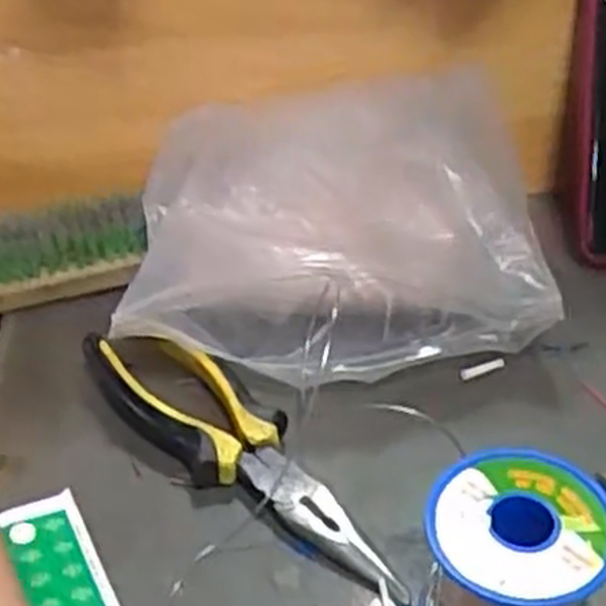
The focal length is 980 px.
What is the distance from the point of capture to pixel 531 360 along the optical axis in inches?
19.26

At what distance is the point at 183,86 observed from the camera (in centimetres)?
53.1

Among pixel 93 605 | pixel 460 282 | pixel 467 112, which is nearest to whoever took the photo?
pixel 93 605

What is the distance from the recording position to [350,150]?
499 mm

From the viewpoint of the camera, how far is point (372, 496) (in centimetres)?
42.1

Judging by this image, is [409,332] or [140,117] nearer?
[409,332]

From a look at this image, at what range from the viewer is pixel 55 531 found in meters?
0.410

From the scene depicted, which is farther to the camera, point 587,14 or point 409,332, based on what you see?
point 587,14

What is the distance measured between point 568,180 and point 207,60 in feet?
0.727

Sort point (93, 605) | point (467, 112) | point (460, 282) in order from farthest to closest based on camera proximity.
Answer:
1. point (467, 112)
2. point (460, 282)
3. point (93, 605)

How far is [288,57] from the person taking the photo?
0.535 meters

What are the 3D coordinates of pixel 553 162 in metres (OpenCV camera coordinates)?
(0.151, -0.084, 0.592)

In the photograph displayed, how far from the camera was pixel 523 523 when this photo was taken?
13.08 inches

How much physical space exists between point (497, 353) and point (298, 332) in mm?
97

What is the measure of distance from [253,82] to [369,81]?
0.063 metres

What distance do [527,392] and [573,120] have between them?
0.191 metres

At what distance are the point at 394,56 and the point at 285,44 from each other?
5.9 cm

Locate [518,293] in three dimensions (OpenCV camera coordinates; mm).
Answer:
(102, -5, 463)

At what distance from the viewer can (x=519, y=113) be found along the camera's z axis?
575 mm

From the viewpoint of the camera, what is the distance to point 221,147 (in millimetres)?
521

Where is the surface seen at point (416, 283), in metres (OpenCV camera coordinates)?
(0.051, -0.008, 0.440)

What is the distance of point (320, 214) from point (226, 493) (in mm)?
139

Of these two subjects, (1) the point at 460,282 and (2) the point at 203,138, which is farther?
(2) the point at 203,138
